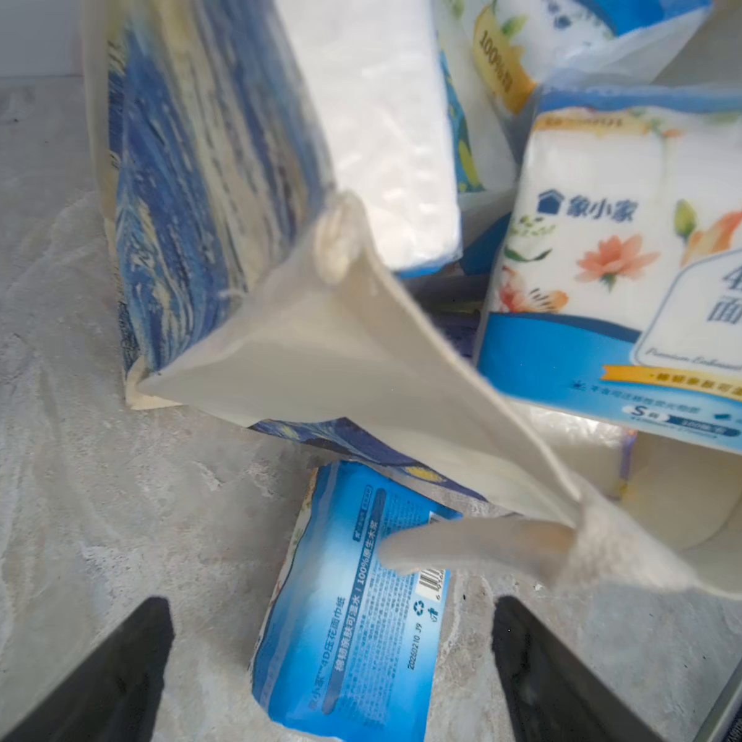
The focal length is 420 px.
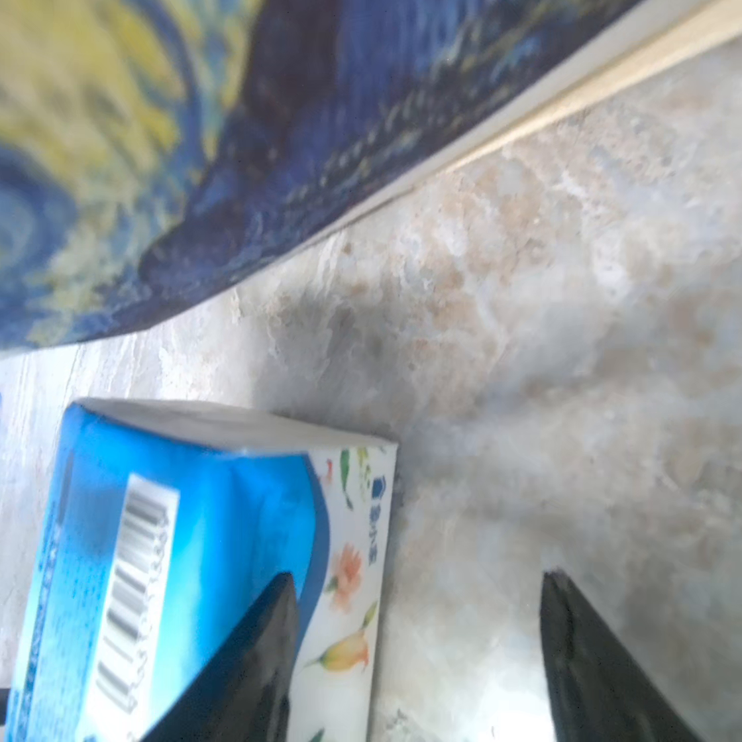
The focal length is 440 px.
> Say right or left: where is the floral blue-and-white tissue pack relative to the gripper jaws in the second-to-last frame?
right
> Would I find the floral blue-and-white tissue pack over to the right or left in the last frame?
left
